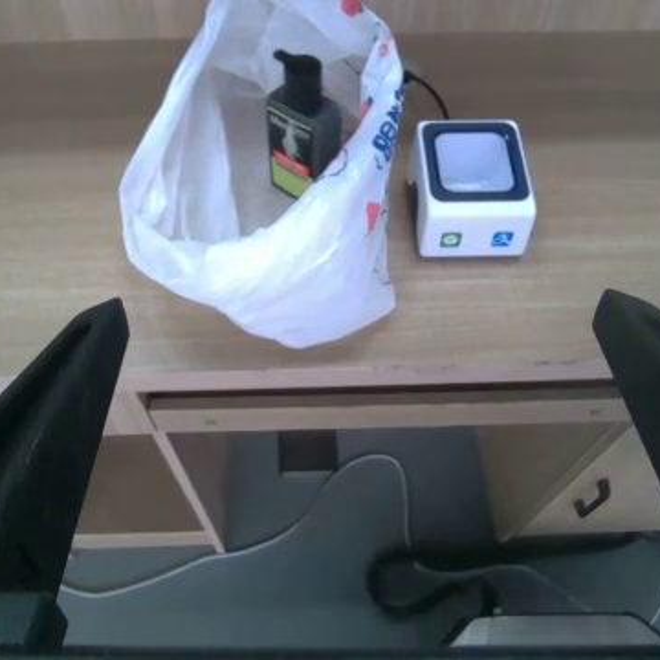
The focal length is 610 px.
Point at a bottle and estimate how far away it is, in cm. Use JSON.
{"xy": [305, 118], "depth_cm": 50.1}
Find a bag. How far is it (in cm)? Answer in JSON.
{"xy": [275, 257], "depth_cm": 42.5}
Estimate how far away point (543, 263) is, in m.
0.54
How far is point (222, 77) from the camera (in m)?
0.60
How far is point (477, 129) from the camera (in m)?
0.54
